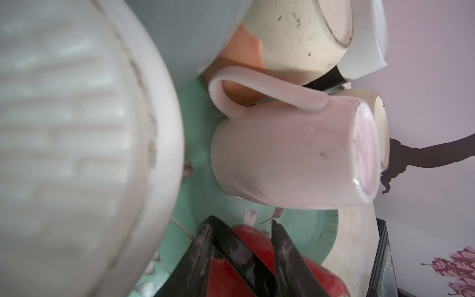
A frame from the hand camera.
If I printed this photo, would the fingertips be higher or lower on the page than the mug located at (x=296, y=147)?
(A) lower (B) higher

(A) lower

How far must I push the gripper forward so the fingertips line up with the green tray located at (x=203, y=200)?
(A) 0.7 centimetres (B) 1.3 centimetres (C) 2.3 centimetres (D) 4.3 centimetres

(D) 4.3 centimetres

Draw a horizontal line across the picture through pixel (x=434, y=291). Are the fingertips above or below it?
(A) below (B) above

(B) above

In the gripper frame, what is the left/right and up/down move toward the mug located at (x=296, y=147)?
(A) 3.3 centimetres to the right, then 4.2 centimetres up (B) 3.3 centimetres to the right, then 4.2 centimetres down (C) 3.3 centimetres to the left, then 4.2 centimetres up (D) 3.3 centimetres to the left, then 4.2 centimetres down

(A) 3.3 centimetres to the right, then 4.2 centimetres up

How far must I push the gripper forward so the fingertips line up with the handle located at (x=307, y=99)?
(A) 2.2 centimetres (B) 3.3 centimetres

(B) 3.3 centimetres

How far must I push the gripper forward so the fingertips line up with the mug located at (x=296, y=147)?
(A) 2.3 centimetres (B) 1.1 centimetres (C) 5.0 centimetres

(A) 2.3 centimetres

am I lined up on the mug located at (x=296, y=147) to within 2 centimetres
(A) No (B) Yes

(A) No

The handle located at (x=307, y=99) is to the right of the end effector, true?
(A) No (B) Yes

(B) Yes

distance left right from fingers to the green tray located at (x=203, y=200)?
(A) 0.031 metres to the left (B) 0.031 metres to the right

(A) 0.031 metres to the left

